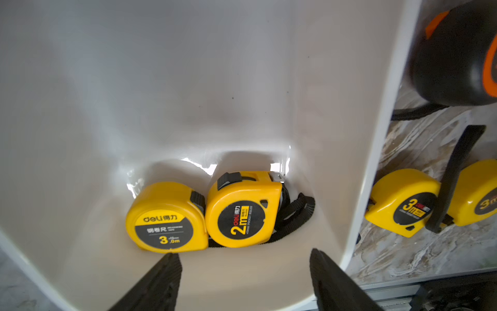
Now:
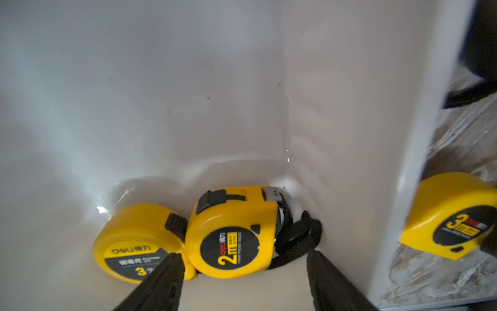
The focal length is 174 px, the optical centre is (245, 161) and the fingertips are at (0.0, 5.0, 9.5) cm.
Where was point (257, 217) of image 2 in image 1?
[266, 194]
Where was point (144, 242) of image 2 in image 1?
[173, 212]
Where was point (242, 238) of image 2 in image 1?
[252, 211]
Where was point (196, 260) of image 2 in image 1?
[213, 229]
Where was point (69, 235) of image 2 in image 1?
[103, 205]
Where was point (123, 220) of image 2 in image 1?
[154, 193]
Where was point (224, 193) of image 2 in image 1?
[239, 175]
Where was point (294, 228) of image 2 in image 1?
[292, 207]
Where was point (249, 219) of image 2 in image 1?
[259, 195]
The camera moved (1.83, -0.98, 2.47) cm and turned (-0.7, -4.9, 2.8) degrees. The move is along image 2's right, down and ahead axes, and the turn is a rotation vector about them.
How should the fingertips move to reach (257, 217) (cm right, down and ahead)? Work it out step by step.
Match in image 1: (266, 194)
Lens distortion: small
With the camera's turn undone = (266, 194) rotated by (0.7, 4.9, -2.8) degrees = (283, 191)
Parallax in x = 283 - 257 = 26 px
Pixels from centre = 283 - 245 = 38 px
Depth = (focal length * move right - pixels from centre * move ahead) / parallax = (174 * 1.83 - 38 * 2.47) / 26 = (318.42 - 93.86) / 26 = 224.56 / 26 = 8.6 cm
Right of the camera ~ 0.6 cm
Down from the camera ~ 2.6 cm
Offset = (right, down, depth) - fingertips = (0.6, 2.6, 8.6) - (0.0, 5.0, 9.5) = (0.6, -2.4, -0.9) cm
Between the fingers? no
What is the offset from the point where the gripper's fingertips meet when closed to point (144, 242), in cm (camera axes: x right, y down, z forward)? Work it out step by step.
Match in image 1: (173, 212)
Lens distortion: small
With the camera's turn undone = (173, 212) rotated by (0.7, 4.9, -2.8) degrees = (192, 211)
Parallax in x = 192 - 144 = 48 px
Pixels from centre = 192 - 245 = -53 px
Depth = (focal length * move right - pixels from centre * move ahead) / parallax = (174 * 1.83 - (-53) * 2.47) / 48 = (318.42 - (-130.91)) / 48 = 449.33 / 48 = 9.4 cm
Right of the camera ~ -5.4 cm
Down from the camera ~ 4.0 cm
Offset = (right, down, depth) - fingertips = (-5.4, 4.0, 9.4) - (0.0, 5.0, 9.5) = (-5.4, -1.0, -0.1) cm
Between the fingers? no
